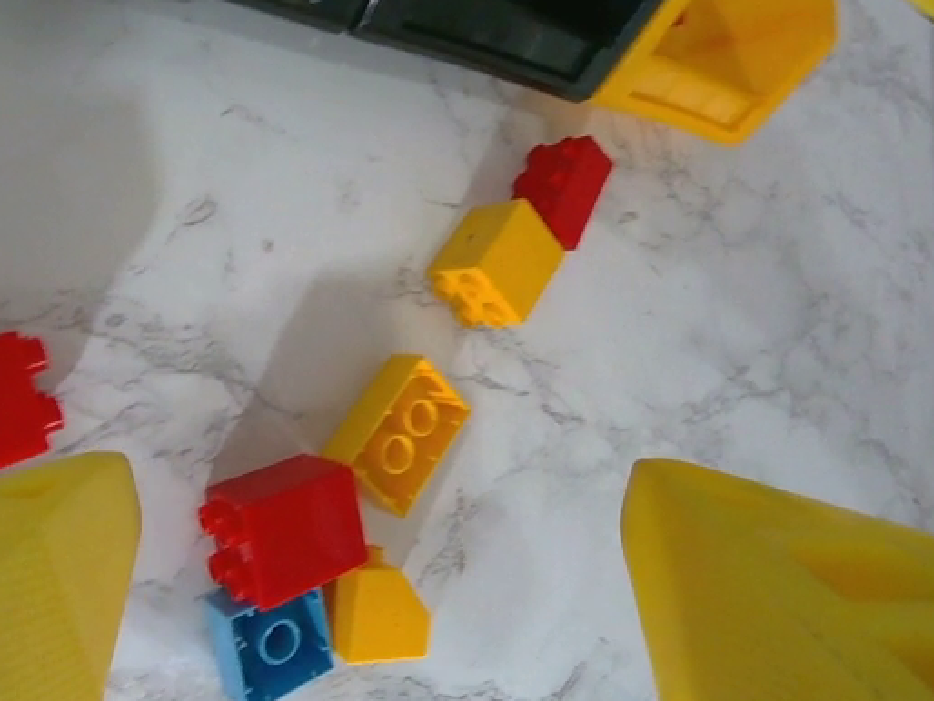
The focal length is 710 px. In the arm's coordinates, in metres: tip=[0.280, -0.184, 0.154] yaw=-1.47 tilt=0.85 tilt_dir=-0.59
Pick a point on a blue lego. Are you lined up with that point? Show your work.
Blue lego: at (277, 651)
Where the gripper would land if lowered vertically: (100, 405)
Gap right in the picture ≈ 0.052 m
Gap up in the picture ≈ -0.076 m
Picture right, in the arm's axes = (cos(yaw), sin(yaw)) = (cos(-1.47), sin(-1.47)) = (0.101, -0.995)
Picture up, in the arm's axes = (-sin(yaw), cos(yaw)) = (0.995, 0.101)
Move = gap right · picture right + gap up · picture up = 0.052 · (0.101, -0.995) + (-0.076) · (0.995, 0.101) = (-0.070, -0.059) m
Target = tip + move = (0.280, -0.184) + (-0.070, -0.059) = (0.210, -0.243) m
Length of the move = √((-0.070)² + (-0.059)²) = 0.092 m
Lined up (within 0.02 m)? 0.092 ≥ 0.02, so no
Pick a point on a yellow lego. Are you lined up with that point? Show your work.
Yellow lego: at (504, 255)
Where the gripper would land if lowered vertically: (100, 405)
Gap right in the picture ≈ 0.136 m
Gap up in the picture ≈ 0.053 m
Picture right, in the arm's axes = (cos(yaw), sin(yaw)) = (cos(-1.47), sin(-1.47)) = (0.101, -0.995)
Picture up, in the arm's axes = (-sin(yaw), cos(yaw)) = (0.995, 0.101)
Move = gap right · picture right + gap up · picture up = 0.136 · (0.101, -0.995) + 0.053 · (0.995, 0.101) = (0.066, -0.130) m
Target = tip + move = (0.280, -0.184) + (0.066, -0.130) = (0.346, -0.314) m
Length of the move = √(0.066² + (-0.130)²) = 0.146 m
Lined up (within 0.02 m)? 0.146 ≥ 0.02, so no
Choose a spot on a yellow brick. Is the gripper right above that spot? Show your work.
Yellow brick: at (395, 436)
Where the gripper would land if lowered vertically: (100, 405)
Gap right in the picture ≈ 0.093 m
Gap up in the picture ≈ -0.012 m
Picture right, in the arm's axes = (cos(yaw), sin(yaw)) = (cos(-1.47), sin(-1.47)) = (0.101, -0.995)
Picture up, in the arm's axes = (-sin(yaw), cos(yaw)) = (0.995, 0.101)
Move = gap right · picture right + gap up · picture up = 0.093 · (0.101, -0.995) + (-0.012) · (0.995, 0.101) = (-0.003, -0.094) m
Target = tip + move = (0.280, -0.184) + (-0.003, -0.094) = (0.277, -0.278) m
Length of the move = √((-0.003)² + (-0.094)²) = 0.094 m
Lined up (within 0.02 m)? 0.094 ≥ 0.02, so no
